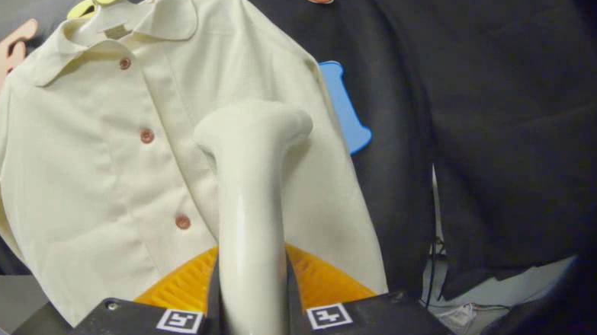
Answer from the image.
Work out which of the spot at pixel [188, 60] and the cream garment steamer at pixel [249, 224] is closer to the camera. the cream garment steamer at pixel [249, 224]
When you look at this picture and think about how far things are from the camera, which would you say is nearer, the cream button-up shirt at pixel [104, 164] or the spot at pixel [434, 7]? the cream button-up shirt at pixel [104, 164]
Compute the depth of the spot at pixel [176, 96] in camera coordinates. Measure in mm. approximately 220 mm
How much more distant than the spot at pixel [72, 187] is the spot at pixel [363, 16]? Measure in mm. approximately 592 mm
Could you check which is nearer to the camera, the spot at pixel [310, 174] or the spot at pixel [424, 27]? the spot at pixel [310, 174]
